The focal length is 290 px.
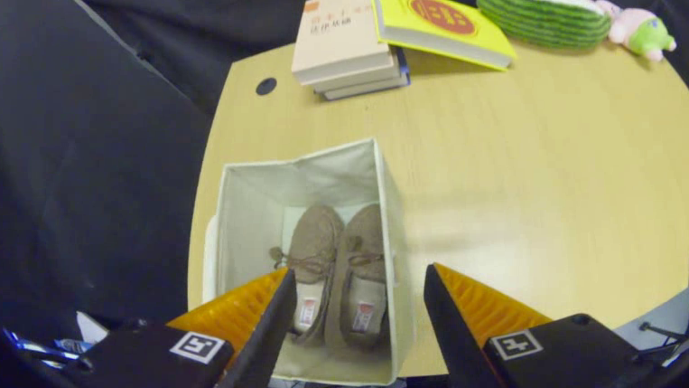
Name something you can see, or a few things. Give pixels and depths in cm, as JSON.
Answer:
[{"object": "wooden table", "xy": [548, 186], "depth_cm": 34.9}, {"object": "watermelon-slice plush", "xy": [544, 14], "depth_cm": 33.0}, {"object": "white fabric storage box", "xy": [241, 205], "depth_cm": 35.4}, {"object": "yellow book", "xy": [444, 25], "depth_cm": 38.8}]

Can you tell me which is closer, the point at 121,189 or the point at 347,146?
the point at 347,146

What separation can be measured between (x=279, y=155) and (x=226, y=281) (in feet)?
1.01

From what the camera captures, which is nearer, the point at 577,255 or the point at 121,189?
the point at 577,255

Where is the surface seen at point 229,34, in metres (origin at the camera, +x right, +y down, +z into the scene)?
(-0.328, -0.486, 0.640)

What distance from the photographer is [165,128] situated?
809 mm

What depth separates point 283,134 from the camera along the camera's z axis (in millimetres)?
553

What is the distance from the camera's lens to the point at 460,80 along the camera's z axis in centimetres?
47.4

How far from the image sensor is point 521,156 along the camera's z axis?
38.1 cm

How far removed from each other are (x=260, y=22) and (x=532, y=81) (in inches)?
26.53

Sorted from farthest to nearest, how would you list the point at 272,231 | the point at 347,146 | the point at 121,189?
the point at 121,189, the point at 272,231, the point at 347,146

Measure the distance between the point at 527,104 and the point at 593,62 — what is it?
254 millimetres

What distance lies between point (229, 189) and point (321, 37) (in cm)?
34.3

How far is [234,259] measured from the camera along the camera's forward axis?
32.0 cm

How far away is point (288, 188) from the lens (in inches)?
15.45

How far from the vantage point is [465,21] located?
414 mm

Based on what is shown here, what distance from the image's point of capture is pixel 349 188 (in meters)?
0.39

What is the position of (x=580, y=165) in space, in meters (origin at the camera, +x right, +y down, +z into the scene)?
(0.362, -0.034, 0.337)
